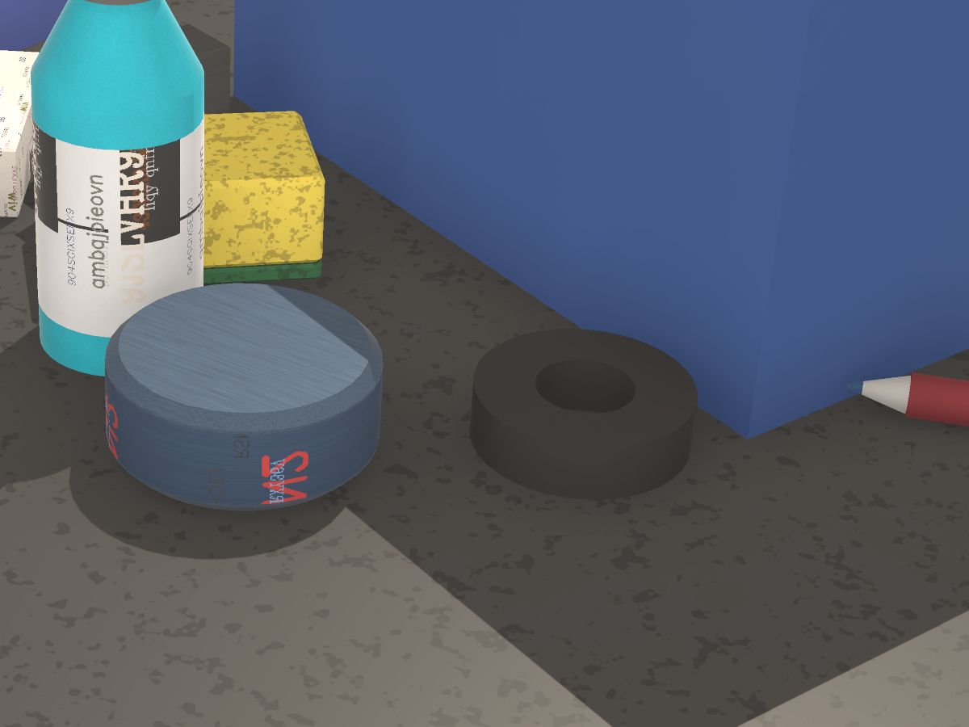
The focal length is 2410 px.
Camera-to-pixel (137, 169) range in cm? About 75cm
What's the z-distance of pixel (477, 400) from the camera in cm? About 75cm
I want to know how far the can @ (243, 396) is from pixel (583, 508). Give it in cm. About 11cm
How far from the camera would you say the can @ (243, 396) is in cm? About 71cm
Find the depth of pixel (583, 508). Give it in cm. About 74cm
